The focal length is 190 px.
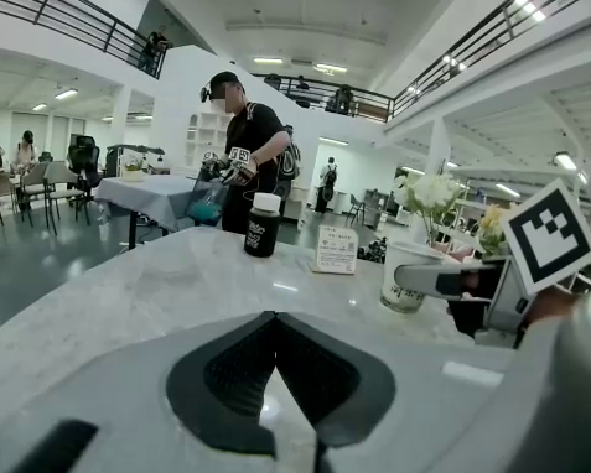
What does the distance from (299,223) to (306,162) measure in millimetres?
1183

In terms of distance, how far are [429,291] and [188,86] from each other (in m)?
4.695

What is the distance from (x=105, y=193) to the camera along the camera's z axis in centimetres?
87.8

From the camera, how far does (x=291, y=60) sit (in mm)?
4399

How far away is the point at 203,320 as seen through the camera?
9.63 inches

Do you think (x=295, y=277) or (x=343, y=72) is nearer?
(x=295, y=277)

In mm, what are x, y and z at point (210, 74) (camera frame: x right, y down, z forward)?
(-1672, -3273, 2764)

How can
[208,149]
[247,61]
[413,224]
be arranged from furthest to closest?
[247,61] → [208,149] → [413,224]

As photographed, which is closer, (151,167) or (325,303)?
(325,303)

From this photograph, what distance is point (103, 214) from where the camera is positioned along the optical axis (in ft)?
3.169

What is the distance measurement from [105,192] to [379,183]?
18.451 feet

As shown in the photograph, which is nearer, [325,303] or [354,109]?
[325,303]

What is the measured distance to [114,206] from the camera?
3.177 ft

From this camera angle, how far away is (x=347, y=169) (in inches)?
196.30

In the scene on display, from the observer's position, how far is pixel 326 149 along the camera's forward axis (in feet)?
16.093

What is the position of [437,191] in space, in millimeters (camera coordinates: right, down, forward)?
(309, -91, 351)

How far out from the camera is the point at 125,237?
66.21 inches

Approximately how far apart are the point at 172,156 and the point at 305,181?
2785mm

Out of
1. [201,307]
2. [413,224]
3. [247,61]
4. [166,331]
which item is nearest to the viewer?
[166,331]

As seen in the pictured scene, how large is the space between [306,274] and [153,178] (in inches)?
54.91

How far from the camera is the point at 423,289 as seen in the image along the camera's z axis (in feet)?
0.573

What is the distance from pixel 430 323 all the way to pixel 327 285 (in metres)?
0.241

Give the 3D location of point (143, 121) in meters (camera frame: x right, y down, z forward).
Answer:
(-3.487, -2.626, 3.042)
